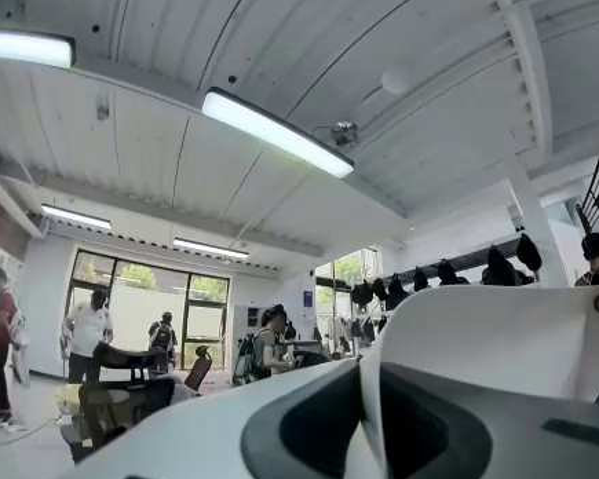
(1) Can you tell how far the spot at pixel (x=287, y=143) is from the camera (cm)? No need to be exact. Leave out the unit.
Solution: 146
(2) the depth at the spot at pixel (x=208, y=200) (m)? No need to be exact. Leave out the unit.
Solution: 2.77
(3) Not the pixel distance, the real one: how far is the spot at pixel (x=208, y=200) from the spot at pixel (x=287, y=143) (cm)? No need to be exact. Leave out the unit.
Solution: 172
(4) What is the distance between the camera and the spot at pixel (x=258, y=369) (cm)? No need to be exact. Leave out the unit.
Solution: 166
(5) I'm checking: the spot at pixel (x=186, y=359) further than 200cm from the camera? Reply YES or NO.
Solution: YES
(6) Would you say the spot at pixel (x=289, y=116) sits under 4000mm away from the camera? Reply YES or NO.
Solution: YES
